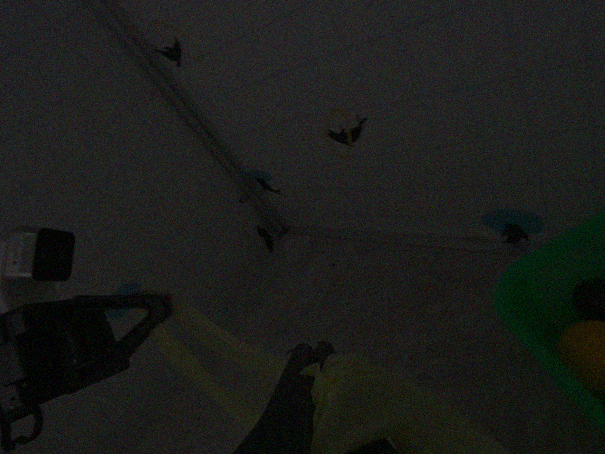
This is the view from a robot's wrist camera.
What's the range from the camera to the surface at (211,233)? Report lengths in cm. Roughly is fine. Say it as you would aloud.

Eighty-seven centimetres

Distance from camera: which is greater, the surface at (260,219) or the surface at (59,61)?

The surface at (260,219)

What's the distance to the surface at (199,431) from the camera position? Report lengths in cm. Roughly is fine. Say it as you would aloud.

Sixty-six centimetres

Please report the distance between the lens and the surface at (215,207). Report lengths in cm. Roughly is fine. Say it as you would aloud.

Eighty-seven centimetres

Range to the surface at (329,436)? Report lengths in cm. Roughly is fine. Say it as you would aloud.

Six centimetres

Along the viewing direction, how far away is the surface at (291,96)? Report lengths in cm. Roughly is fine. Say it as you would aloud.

Sixty-three centimetres

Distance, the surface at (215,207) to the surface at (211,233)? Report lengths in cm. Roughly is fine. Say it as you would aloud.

Six centimetres

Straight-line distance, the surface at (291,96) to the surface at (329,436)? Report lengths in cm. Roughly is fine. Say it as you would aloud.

Sixty-three centimetres

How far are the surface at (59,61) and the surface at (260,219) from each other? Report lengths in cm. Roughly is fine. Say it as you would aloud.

Fifty-three centimetres

